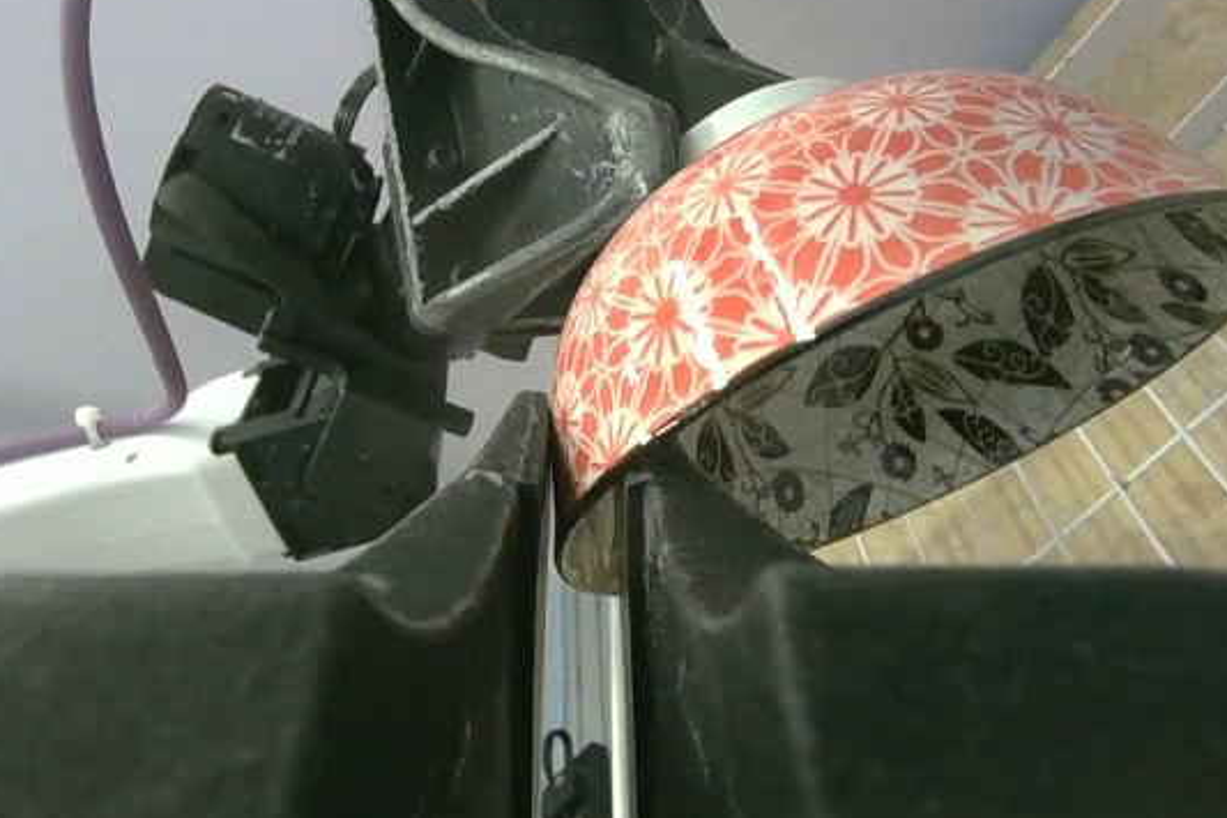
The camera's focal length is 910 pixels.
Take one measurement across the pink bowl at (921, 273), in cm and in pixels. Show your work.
Physical span ≈ 8.3 cm
Edge pixels: (562, 447), (1179, 151)
Span in pixels = √((1179 - 562)² + (447 - 151)²) = 684 px
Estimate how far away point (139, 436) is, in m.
0.332
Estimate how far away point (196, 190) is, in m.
0.268
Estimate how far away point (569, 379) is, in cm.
12.6
